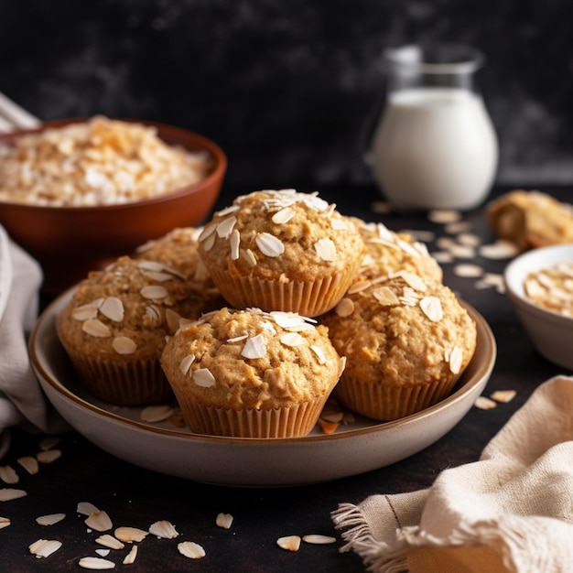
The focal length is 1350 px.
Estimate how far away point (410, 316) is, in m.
0.591
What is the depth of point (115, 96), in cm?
97.2
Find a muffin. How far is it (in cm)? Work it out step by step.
Pixel: (251, 372)
Endpoints: (163, 369), (339, 374)
Apparent size = sqrt((339 - 163)^2 + (374 - 369)^2) = 176 px
Physical size ≈ 7.3 cm
Depth = focal length * physical size / apparent size = 1350 * 7.3 / 176 = 56.0 cm
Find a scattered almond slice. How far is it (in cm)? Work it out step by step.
Pixel: (96, 563)
Endpoints: (78, 562), (114, 565)
Apparent size = sqrt((114 - 78)^2 + (565 - 562)^2) = 36 px
Physical size ≈ 1.4 cm
Depth = focal length * physical size / apparent size = 1350 * 1.4 / 36 = 52.5 cm
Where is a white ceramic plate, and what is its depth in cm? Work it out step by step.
Pixel: (249, 452)
Endpoints: (62, 416), (443, 434)
Apparent size = sqrt((443 - 62)^2 + (434 - 416)^2) = 381 px
Physical size ≈ 15.7 cm
Depth = focal length * physical size / apparent size = 1350 * 15.7 / 381 = 55.6 cm
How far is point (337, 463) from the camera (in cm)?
55.1
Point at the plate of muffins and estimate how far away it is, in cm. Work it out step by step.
Pixel: (264, 347)
Endpoints: (33, 358), (491, 340)
Apparent size = sqrt((491 - 33)^2 + (358 - 340)^2) = 458 px
Physical size ≈ 19.9 cm
Depth = focal length * physical size / apparent size = 1350 * 19.9 / 458 = 58.7 cm
